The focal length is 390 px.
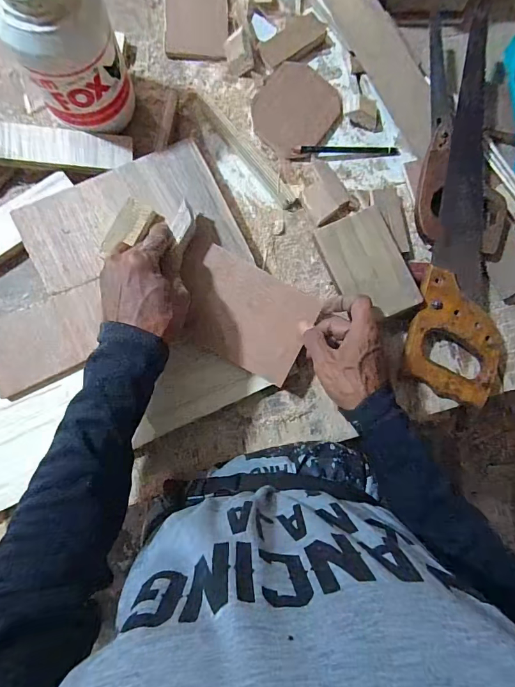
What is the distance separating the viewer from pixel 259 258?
1.542ft

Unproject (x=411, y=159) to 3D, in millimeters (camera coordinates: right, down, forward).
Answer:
(193, -230, 488)

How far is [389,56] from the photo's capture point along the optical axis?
0.489 metres

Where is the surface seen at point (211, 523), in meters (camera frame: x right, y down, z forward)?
(-0.035, 0.138, 0.293)

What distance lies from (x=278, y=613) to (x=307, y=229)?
0.397 m

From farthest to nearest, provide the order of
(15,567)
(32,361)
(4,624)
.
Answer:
1. (32,361)
2. (15,567)
3. (4,624)

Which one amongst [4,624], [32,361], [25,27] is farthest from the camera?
[32,361]

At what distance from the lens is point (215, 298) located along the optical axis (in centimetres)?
42.6

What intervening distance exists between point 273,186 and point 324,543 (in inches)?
15.45

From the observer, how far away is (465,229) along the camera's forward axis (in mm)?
445

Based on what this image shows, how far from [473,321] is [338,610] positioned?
36.4 centimetres

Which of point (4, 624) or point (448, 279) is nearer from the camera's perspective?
point (4, 624)

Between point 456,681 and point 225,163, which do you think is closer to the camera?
point 456,681

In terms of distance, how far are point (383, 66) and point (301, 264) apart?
27.2cm

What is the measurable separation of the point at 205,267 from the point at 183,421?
0.174 m

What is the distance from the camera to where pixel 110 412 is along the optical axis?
31.7 cm

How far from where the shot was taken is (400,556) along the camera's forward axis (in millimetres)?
237

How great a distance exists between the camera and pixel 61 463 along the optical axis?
0.311 metres

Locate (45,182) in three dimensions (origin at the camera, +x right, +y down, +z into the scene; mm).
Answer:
(-235, -178, 447)

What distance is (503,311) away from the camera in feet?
1.572

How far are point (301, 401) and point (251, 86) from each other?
0.387 m

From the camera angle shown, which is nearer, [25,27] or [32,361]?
[25,27]

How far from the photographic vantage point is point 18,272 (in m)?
0.454
